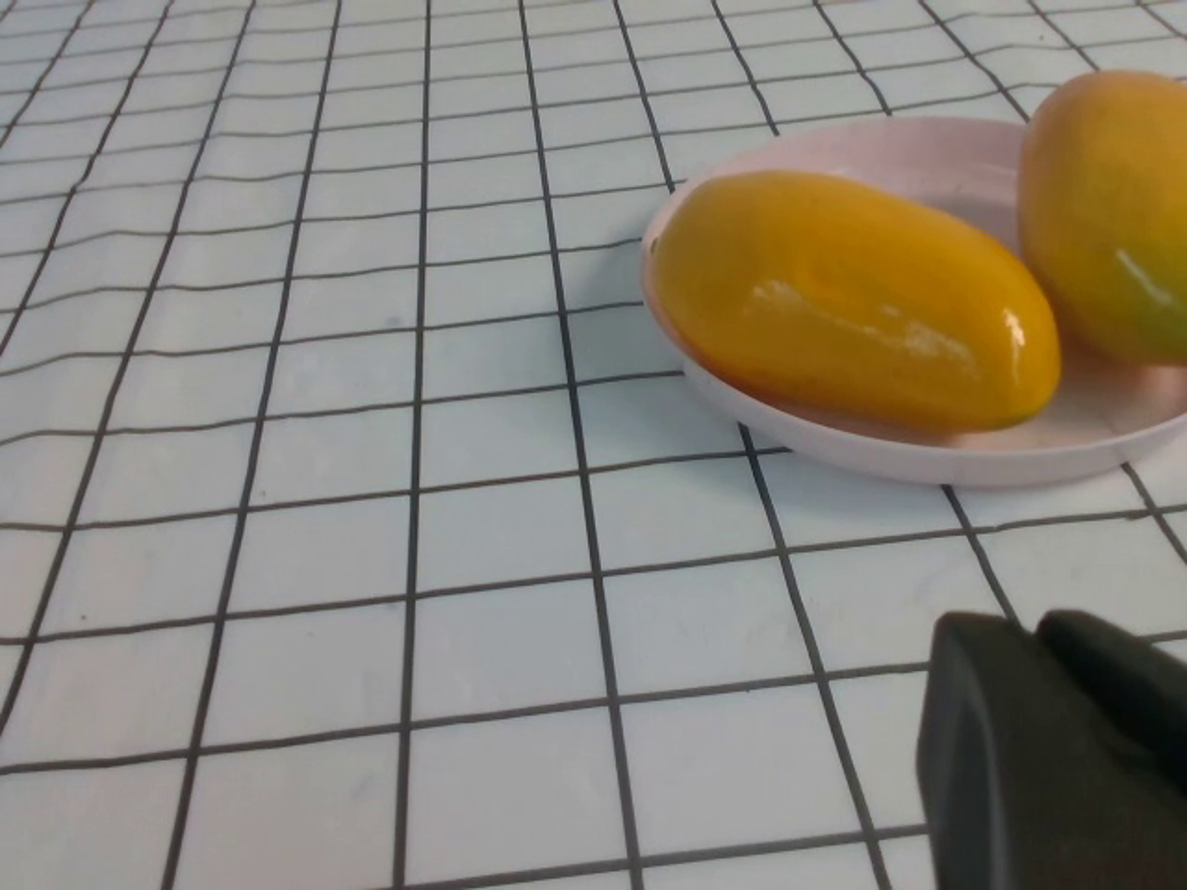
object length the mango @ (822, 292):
4.5 inches
